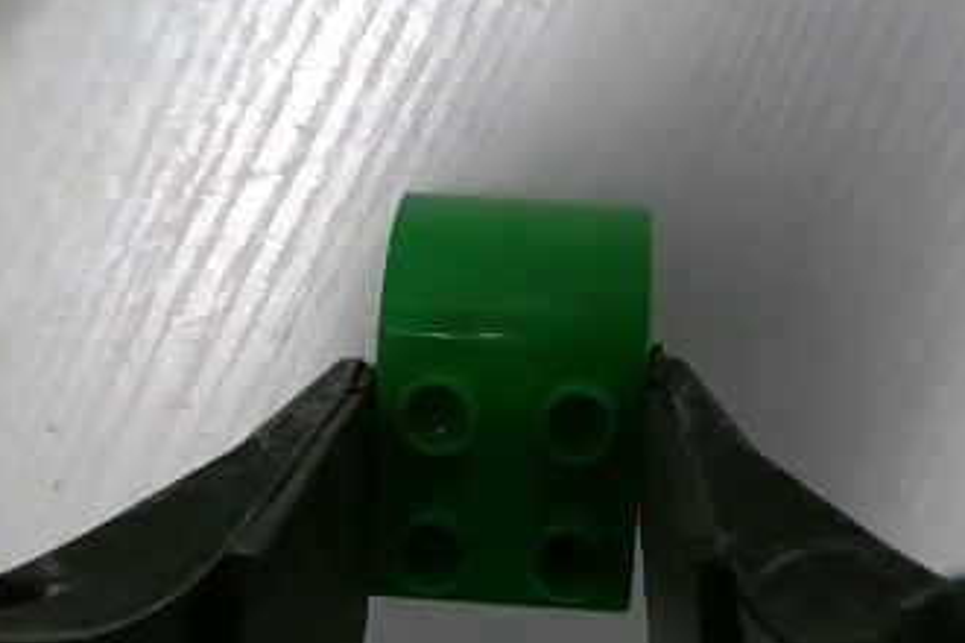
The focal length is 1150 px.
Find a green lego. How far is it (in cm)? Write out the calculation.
Location: (519, 302)
Edges: (499, 604), (522, 204)
Span in pixels = sqrt((522 - 499)^2 + (604 - 204)^2) = 401 px
True span ≈ 4.8 cm
Distance = focal length * true span / span in pixels = 1150 * 4.8 / 401 = 13.8 cm
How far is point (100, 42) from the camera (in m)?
0.161
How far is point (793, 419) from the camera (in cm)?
17.3
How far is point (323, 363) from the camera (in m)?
0.168
